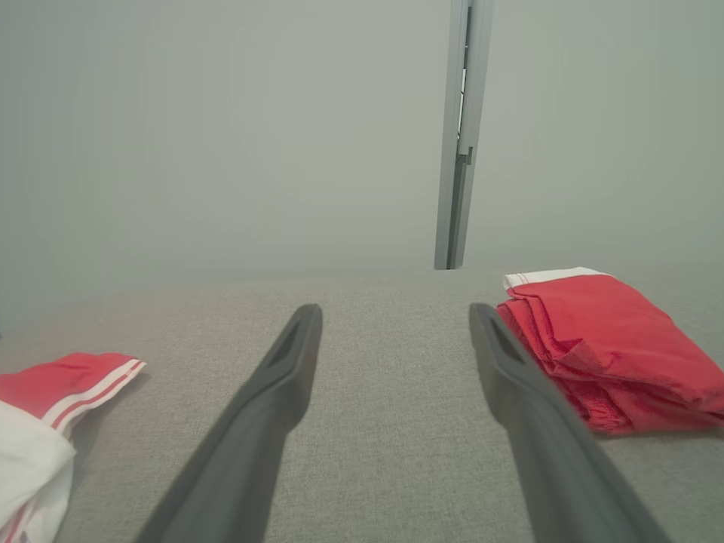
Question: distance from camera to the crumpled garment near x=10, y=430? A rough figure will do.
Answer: 9 inches

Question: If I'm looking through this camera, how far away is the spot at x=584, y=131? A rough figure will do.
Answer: 28 inches

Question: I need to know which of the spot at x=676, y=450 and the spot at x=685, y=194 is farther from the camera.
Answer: The spot at x=685, y=194

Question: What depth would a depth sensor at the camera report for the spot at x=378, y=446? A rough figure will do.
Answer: 9 inches

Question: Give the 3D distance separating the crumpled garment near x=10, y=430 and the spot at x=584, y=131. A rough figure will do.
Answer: 36 inches

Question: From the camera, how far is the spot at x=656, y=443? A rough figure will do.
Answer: 9 inches

